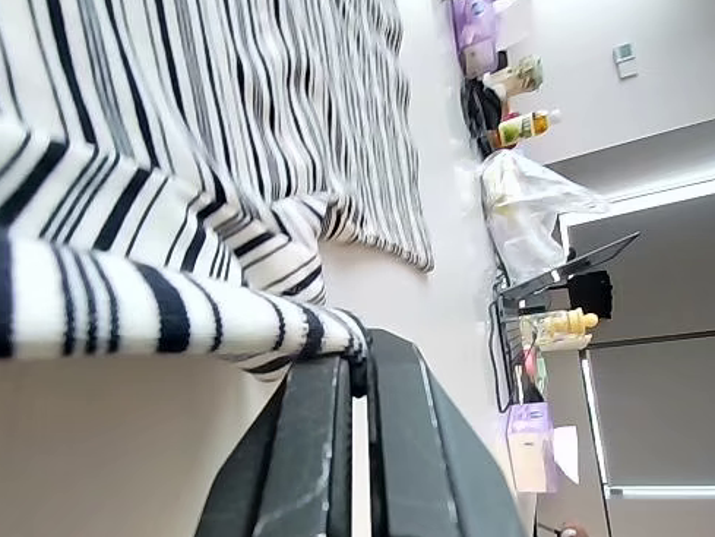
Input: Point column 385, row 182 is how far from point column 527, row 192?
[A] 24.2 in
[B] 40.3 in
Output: [A] 24.2 in
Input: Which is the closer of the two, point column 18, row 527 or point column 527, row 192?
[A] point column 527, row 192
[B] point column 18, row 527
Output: [B] point column 18, row 527
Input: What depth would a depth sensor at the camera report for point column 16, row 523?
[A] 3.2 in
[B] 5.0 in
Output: [A] 3.2 in
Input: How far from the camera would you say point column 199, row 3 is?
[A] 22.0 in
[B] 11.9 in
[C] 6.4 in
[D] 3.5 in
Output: [C] 6.4 in
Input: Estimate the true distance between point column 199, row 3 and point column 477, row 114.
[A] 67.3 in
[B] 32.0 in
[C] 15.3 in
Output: [B] 32.0 in
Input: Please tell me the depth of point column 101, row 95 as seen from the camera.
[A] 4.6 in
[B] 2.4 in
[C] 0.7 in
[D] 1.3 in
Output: [A] 4.6 in
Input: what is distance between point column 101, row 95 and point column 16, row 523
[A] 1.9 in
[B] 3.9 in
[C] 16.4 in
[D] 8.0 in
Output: [B] 3.9 in
